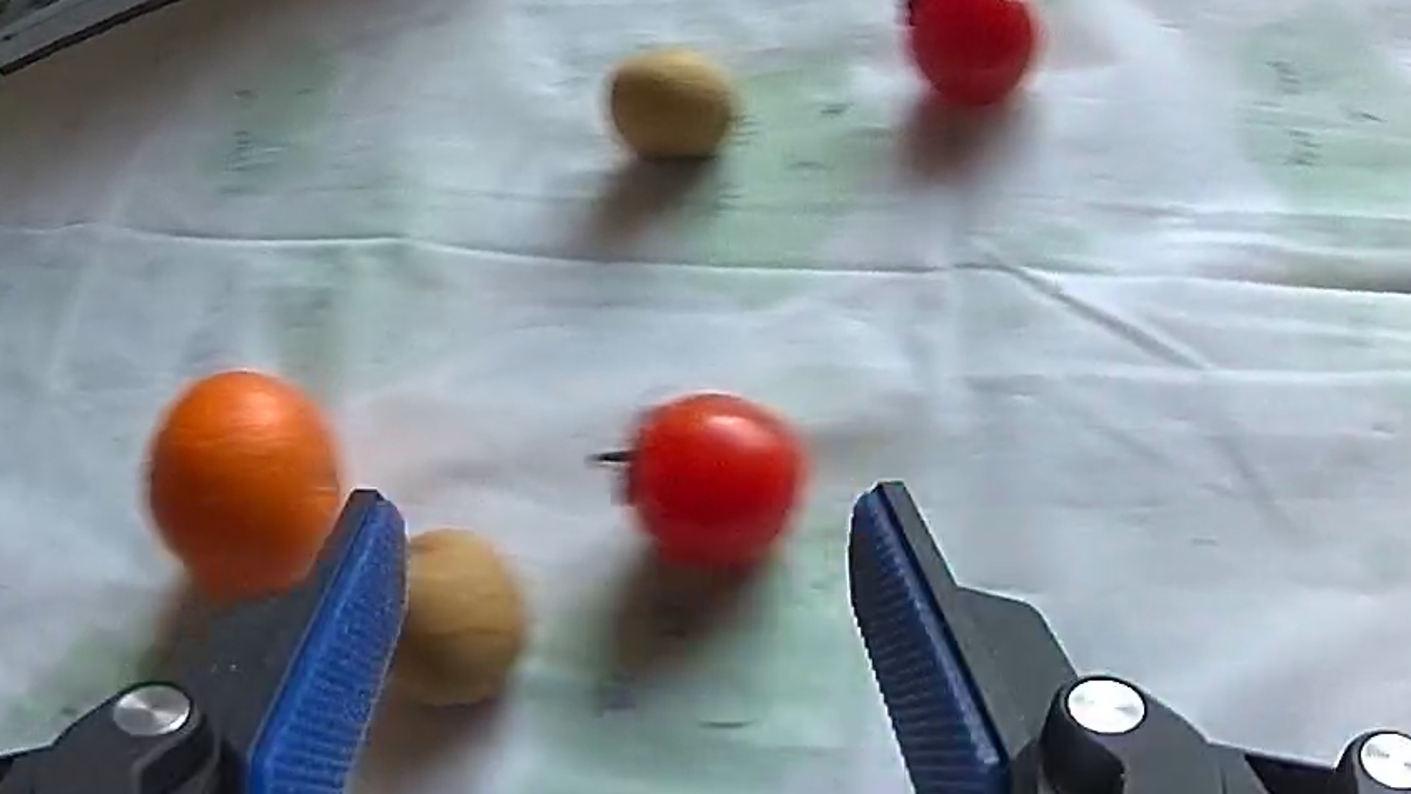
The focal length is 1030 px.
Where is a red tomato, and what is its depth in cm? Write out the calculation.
Location: (716, 479)
Edges: (626, 480), (803, 480)
Size in the image = 803 - 626 = 177 px
Actual size: about 2.6 cm
Depth = focal length * actual size / size in the image = 1030 * 2.6 / 177 = 15.1 cm
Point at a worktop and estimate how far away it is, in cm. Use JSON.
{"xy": [1221, 80], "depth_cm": 19.3}
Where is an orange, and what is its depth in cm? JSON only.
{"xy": [244, 481], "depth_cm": 15.6}
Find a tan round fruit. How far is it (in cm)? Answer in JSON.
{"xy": [457, 614], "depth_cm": 14.0}
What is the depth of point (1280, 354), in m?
0.148
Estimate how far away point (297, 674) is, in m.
0.084
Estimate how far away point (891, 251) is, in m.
0.190
